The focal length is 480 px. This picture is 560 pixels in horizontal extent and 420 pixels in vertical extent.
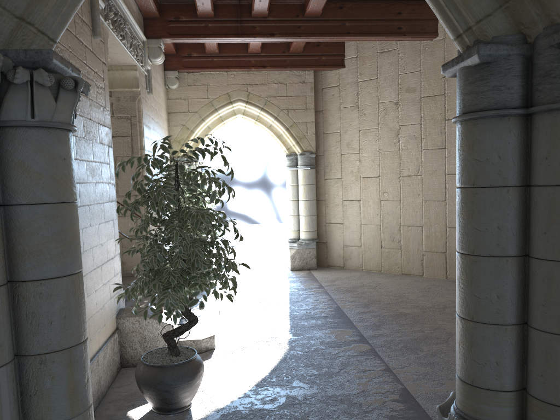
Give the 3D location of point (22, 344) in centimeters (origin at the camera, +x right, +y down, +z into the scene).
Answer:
(-79, 34, 149)

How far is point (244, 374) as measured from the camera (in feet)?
11.1

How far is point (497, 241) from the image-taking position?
161 centimetres

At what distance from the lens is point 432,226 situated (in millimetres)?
6378

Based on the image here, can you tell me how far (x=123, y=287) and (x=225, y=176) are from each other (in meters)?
4.73

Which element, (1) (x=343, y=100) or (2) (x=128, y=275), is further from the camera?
(1) (x=343, y=100)

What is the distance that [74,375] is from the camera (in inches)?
61.7

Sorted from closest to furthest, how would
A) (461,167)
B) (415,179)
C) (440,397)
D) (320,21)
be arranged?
1. (461,167)
2. (440,397)
3. (320,21)
4. (415,179)

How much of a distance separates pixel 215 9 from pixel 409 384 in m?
4.34

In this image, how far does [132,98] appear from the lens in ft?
16.1

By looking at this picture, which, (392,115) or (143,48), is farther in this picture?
(392,115)

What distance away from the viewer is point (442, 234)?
6.31 m

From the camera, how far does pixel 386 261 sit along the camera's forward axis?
6.85m

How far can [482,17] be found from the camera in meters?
1.54

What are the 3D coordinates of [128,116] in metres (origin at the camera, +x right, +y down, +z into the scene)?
(-1.54, -1.18, 4.93)

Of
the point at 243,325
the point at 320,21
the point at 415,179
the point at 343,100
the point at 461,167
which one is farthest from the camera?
the point at 343,100

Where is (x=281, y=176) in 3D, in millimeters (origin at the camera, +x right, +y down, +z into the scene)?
(36, -1048, 9033)

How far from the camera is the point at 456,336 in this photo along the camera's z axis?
70.2 inches

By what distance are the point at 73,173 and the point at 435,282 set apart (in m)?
5.35

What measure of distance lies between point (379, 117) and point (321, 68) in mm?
1114

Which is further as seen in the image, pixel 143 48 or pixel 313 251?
pixel 313 251

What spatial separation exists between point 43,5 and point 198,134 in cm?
577

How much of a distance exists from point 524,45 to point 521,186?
446mm
